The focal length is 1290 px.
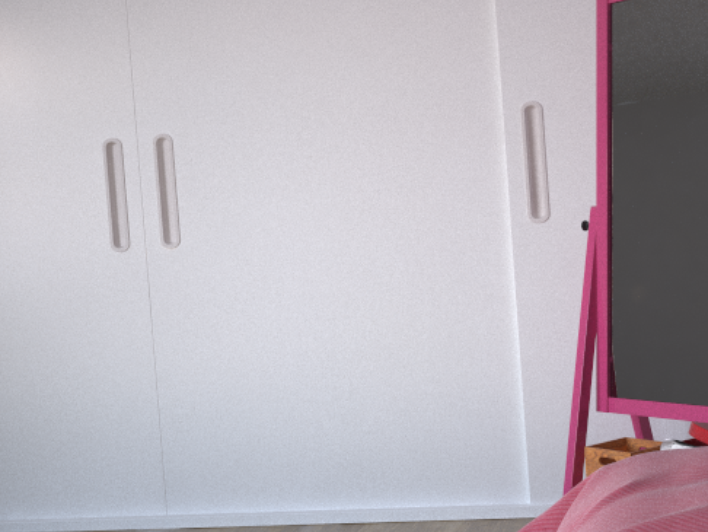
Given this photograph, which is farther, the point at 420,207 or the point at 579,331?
the point at 420,207

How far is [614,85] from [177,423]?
5.54 ft

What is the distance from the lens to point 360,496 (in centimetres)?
388

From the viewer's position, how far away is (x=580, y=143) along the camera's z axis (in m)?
3.64

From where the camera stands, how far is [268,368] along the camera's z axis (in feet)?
12.9

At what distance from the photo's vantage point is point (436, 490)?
12.5 ft

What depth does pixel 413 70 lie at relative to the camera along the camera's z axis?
148 inches

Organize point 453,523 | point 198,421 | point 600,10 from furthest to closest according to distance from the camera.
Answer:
point 198,421 → point 453,523 → point 600,10

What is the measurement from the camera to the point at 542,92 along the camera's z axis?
12.0 feet

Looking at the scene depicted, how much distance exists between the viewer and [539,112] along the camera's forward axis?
366cm

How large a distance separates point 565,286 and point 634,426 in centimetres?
45

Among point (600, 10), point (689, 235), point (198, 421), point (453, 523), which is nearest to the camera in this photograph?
point (689, 235)

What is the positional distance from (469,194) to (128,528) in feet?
4.82

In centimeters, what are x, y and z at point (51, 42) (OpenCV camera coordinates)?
(-92, -69, 405)

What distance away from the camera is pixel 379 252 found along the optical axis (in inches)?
151

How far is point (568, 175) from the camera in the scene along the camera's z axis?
365 centimetres

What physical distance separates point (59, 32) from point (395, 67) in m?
1.06

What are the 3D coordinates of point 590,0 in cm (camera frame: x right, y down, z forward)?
(67, -75, 361)

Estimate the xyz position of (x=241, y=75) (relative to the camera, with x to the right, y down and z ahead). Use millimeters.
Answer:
(-335, -572, 3903)

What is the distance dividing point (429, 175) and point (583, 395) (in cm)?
83

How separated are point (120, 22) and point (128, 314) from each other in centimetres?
89

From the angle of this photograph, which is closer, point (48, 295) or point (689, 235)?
point (689, 235)

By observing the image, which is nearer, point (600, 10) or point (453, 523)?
point (600, 10)
